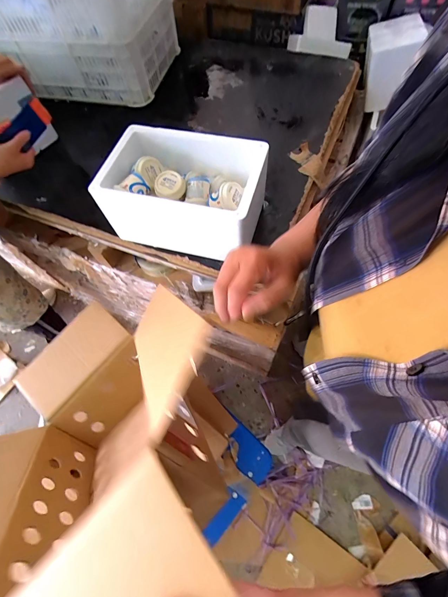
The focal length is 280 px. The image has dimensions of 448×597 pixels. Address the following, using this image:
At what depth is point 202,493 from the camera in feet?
1.199

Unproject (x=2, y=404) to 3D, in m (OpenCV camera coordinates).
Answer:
(-1.048, 0.504, 1.320)

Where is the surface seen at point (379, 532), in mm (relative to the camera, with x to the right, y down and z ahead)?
(580, 873, 1031)

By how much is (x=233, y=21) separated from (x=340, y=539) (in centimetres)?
205.5

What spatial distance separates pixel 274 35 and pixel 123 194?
109.6 centimetres

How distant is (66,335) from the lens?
0.739 meters

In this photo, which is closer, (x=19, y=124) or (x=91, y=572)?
(x=91, y=572)

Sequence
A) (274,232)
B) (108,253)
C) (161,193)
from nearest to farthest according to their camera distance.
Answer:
(161,193) → (274,232) → (108,253)

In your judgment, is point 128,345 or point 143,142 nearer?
point 143,142

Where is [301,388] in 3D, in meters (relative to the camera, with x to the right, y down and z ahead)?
(0.366, 0.421, 1.301)

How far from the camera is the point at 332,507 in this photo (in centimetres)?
108.7

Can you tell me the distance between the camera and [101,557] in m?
0.293

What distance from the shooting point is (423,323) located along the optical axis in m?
0.205

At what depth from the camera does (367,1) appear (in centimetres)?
101.8

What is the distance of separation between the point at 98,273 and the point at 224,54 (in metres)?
0.943

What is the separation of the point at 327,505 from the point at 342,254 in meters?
1.222

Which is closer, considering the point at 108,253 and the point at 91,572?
the point at 91,572

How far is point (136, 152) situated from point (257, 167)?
0.288m

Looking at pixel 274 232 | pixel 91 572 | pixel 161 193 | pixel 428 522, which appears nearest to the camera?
pixel 428 522

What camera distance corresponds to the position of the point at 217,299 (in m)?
0.330

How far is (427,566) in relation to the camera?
89.8cm

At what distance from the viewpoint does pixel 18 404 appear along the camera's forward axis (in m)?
1.326

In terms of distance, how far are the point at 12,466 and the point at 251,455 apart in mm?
725
